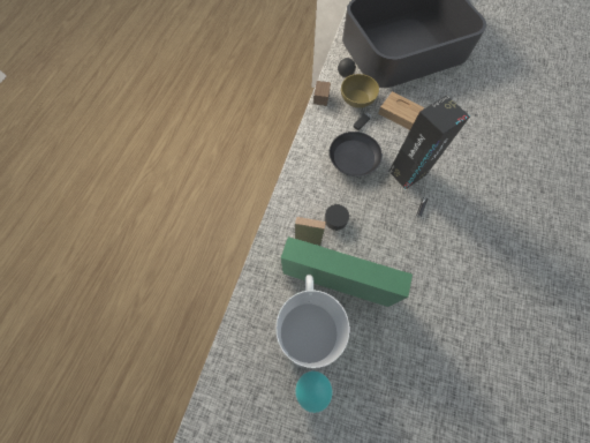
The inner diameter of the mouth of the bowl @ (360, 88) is 8.2 centimeters.
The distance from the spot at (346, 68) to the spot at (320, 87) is 7.8 centimeters.
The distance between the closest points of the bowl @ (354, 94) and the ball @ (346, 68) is 1.7 centimeters.
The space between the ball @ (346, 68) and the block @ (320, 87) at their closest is 4.5 centimeters.
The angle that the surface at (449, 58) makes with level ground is 90°.
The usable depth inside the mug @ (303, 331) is 12.6 centimeters.
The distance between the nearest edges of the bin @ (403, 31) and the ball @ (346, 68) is 1.9 centimeters.
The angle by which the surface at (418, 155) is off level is 90°.
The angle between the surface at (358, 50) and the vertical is 0°.
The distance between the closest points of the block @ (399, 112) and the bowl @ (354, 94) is 1.9 centimeters.
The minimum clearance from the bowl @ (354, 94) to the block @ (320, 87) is 2.4 centimeters.
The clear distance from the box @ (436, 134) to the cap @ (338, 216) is 13.4 centimeters.
